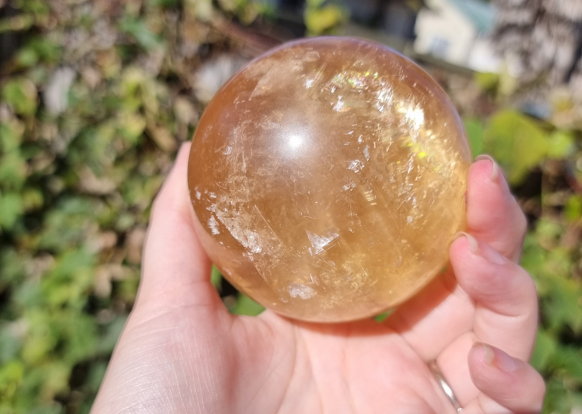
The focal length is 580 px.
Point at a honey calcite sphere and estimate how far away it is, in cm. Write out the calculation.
Location: (330, 179)
Endpoints: (290, 316), (369, 42)
Apparent size = √((369 - 290)² + (316 - 42)²) = 285 px
True size ≈ 7.4 cm
Depth = focal length × true size / apparent size = 580 × 7.4 / 285 = 15.1 cm
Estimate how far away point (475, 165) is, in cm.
15.7
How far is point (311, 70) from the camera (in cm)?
15.3
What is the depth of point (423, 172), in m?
0.147
